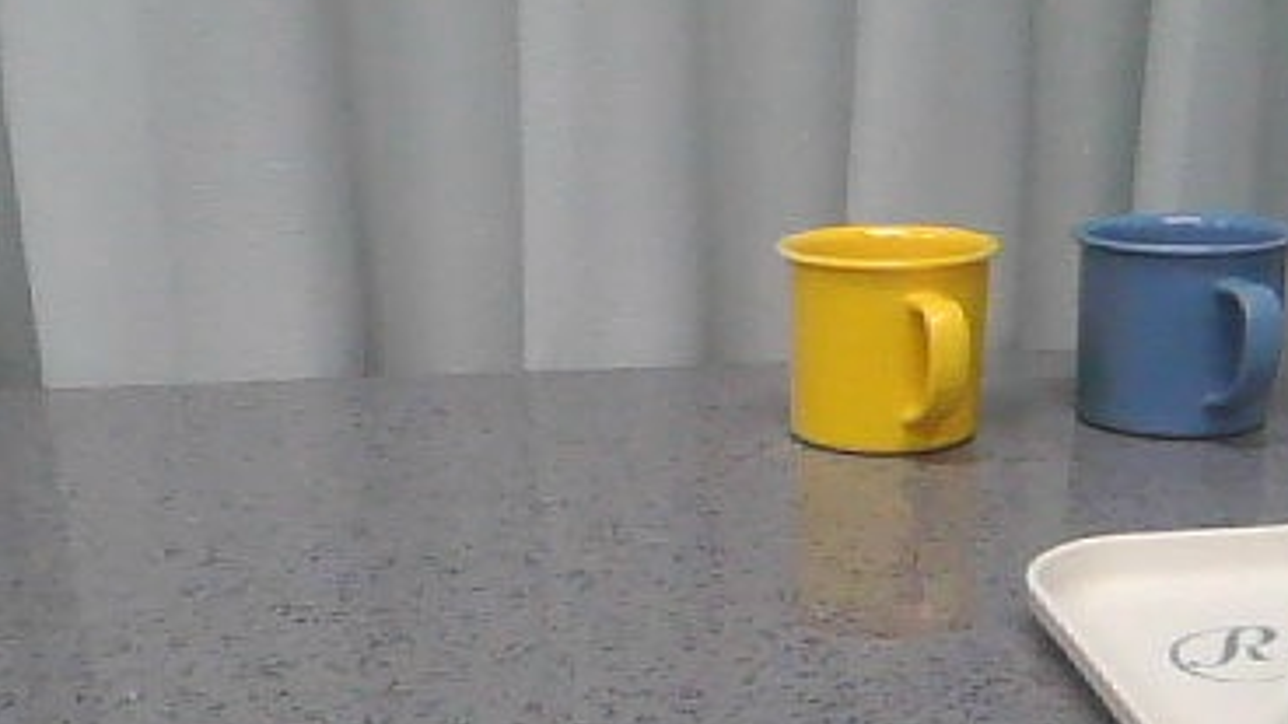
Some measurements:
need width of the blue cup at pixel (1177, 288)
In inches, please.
The blue cup at pixel (1177, 288): about 2.9 inches.
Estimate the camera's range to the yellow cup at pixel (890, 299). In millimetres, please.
The yellow cup at pixel (890, 299) sits about 570 millimetres away.
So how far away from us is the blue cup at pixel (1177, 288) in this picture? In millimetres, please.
Approximately 587 millimetres.
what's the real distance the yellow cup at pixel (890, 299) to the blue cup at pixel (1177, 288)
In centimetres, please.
Close to 10.1 centimetres.
